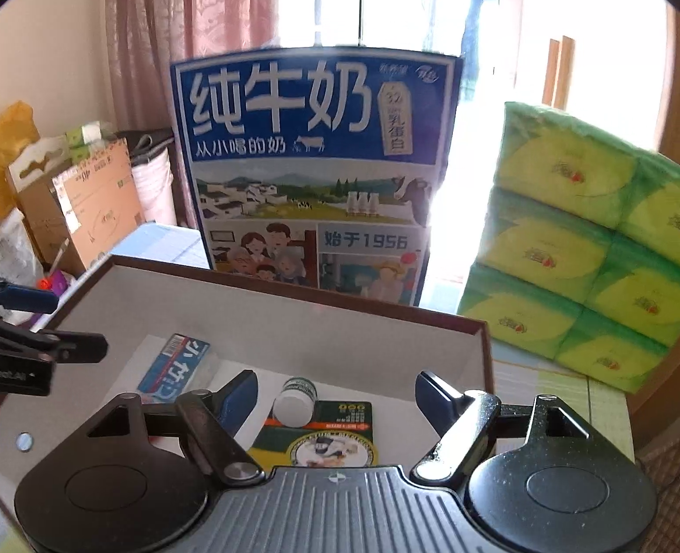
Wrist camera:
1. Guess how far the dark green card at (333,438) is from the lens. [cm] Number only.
22.7
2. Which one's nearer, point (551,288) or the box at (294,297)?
box at (294,297)
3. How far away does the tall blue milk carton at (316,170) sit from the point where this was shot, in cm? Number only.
25.6
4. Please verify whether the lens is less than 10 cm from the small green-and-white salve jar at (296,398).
Nope
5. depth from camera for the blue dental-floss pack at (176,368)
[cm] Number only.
27.3
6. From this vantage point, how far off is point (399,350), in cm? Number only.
24.4
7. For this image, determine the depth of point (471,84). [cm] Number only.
132.8
